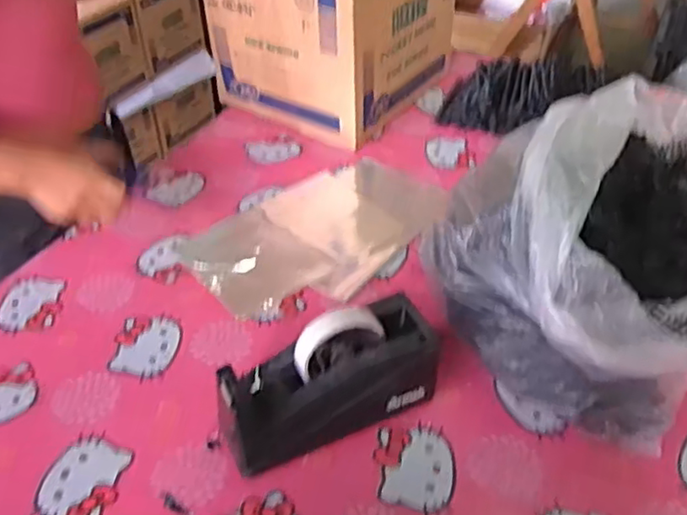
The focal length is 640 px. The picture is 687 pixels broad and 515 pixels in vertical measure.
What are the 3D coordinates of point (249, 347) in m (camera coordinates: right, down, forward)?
(-0.103, 0.098, 0.697)

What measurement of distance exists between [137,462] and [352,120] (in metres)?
0.567

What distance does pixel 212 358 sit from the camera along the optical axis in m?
0.686

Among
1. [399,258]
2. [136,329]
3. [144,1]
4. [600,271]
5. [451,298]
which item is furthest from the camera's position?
[144,1]

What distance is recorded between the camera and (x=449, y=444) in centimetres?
60.5

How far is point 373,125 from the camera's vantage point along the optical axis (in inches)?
39.04

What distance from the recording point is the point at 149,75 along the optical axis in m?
2.191

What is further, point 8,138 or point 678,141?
point 8,138

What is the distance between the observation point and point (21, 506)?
0.572 m

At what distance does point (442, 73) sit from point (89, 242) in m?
0.663

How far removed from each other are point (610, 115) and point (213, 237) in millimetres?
509

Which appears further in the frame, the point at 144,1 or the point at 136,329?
the point at 144,1

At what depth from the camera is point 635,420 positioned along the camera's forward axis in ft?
1.949

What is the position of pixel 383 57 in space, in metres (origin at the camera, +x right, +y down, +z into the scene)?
(0.059, -0.299, 0.951)

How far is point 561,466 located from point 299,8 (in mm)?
668

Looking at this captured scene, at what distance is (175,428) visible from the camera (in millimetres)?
623

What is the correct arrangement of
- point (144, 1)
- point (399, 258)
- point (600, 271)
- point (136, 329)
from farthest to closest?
point (144, 1), point (399, 258), point (136, 329), point (600, 271)

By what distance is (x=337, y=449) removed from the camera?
60.3 centimetres

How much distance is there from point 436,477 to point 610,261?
0.813 ft

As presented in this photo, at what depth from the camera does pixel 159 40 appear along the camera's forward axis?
7.256 ft

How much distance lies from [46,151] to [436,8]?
2.098 feet

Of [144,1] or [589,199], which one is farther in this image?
[144,1]

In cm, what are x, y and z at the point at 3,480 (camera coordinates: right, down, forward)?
(-31.3, 20.5, 59.4)
